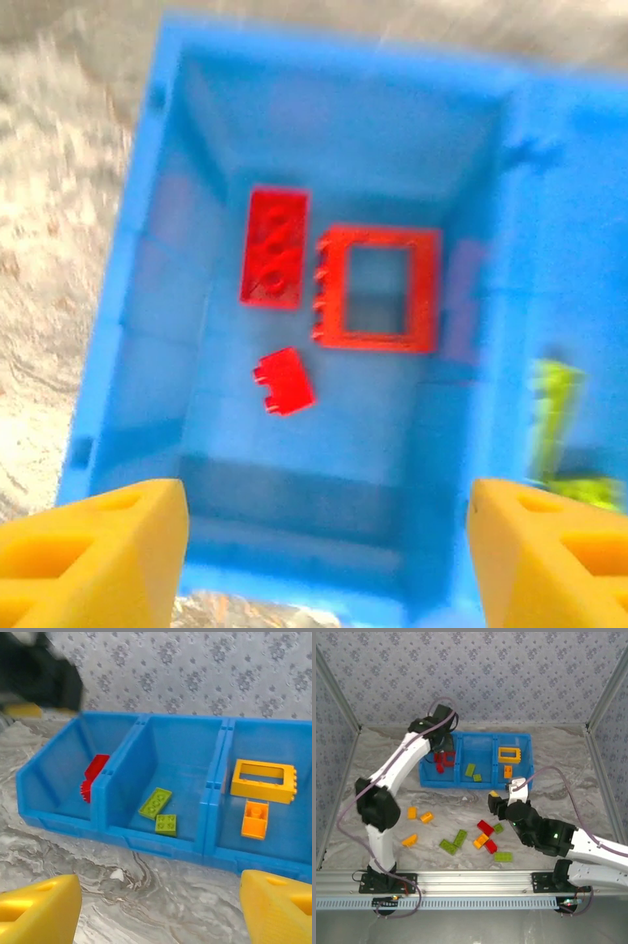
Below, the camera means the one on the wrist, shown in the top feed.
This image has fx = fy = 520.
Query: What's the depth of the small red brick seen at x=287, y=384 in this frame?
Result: Approx. 25.9 cm.
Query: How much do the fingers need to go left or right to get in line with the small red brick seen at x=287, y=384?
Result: 1.9 cm to the left.
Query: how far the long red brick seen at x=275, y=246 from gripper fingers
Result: Approx. 19.9 cm.
